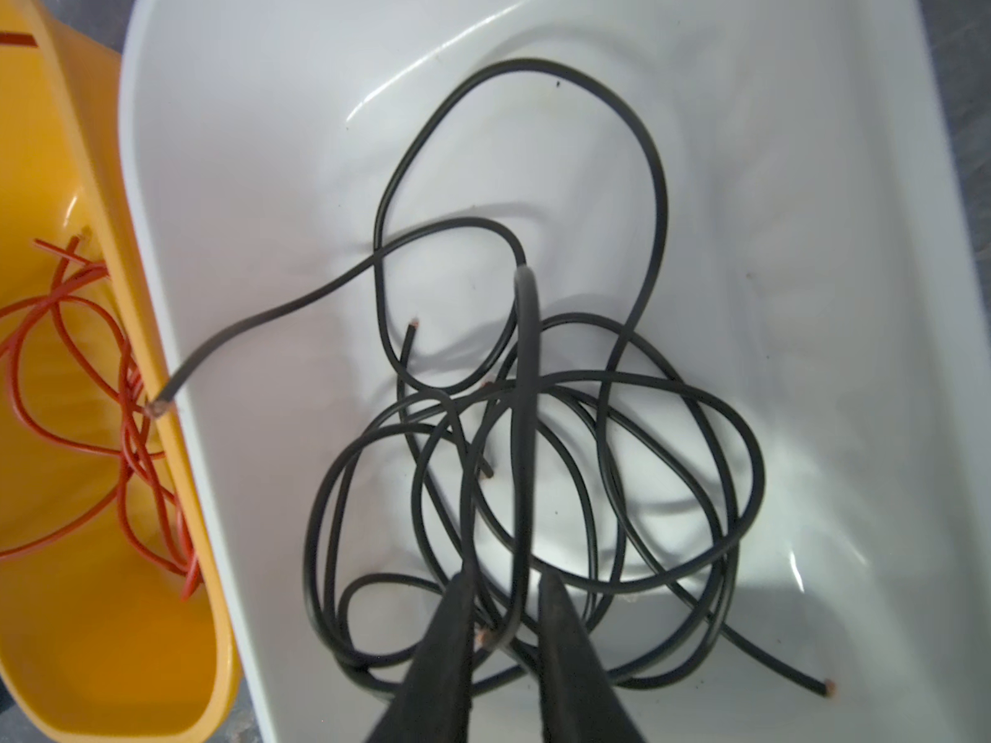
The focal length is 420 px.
If this image were split down the middle into two tiles, which tile would hold the part of the white plastic tub at pixel x=830, y=354, left or right?
Answer: Right.
With pixel columns counted from the left edge, is the centre column minus the yellow bin at pixel x=116, y=659's column positive or negative?
Answer: Positive.
